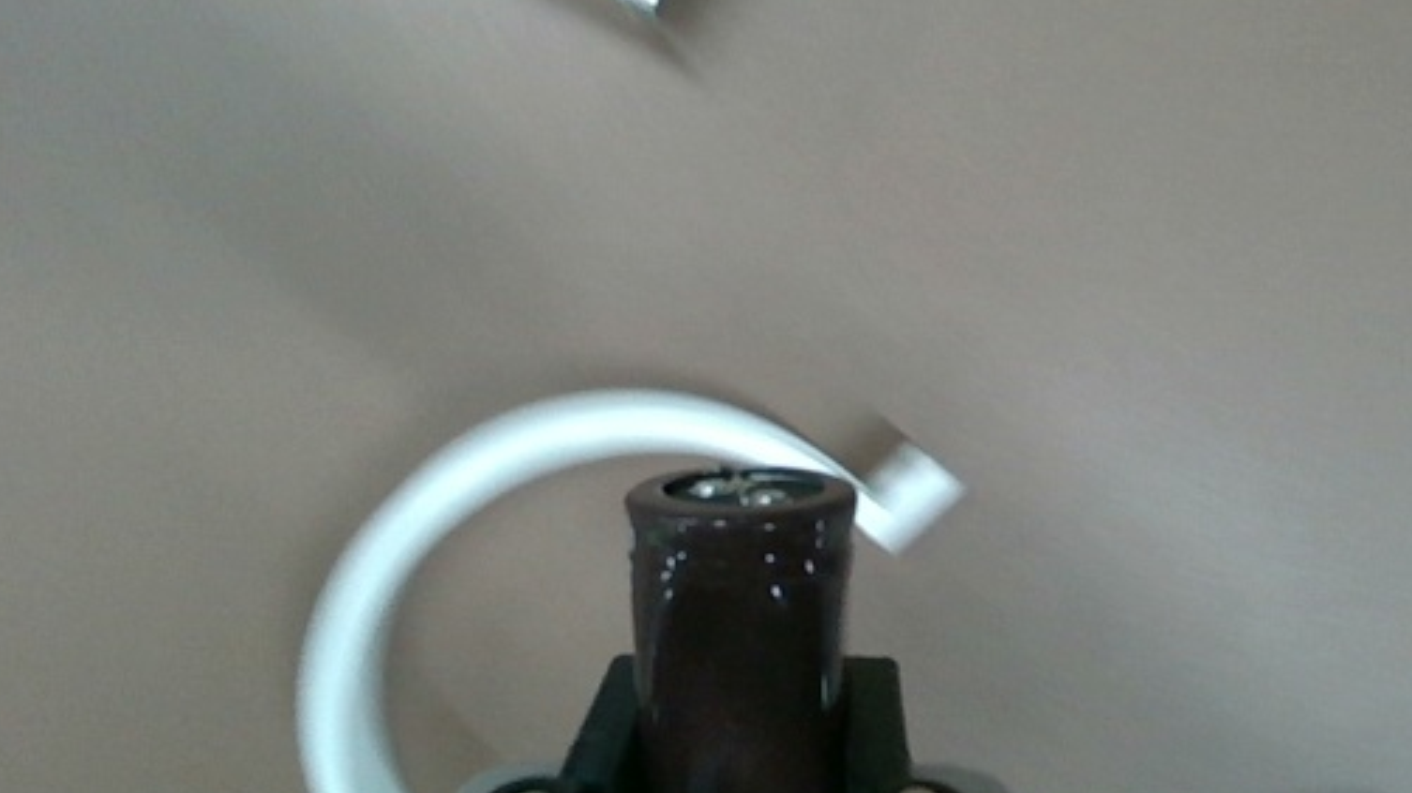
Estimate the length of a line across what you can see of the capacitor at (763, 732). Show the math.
True size ≈ 2.5 cm
Edge pixels: (638, 729), (841, 735)
Size in pixels = √((841 - 638)² + (735 - 729)²) = 203 px
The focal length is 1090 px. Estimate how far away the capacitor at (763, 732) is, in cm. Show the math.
Distance = focal length × true size / size in pixels = 1090 × 2.5 / 203 = 13.4 cm
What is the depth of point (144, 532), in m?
0.281
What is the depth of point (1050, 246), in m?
0.292
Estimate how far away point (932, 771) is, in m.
0.128
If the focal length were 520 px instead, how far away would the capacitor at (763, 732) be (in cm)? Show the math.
Distance = focal length × true size / size in pixels = 520 × 2.5 / 203 = 6.4 cm
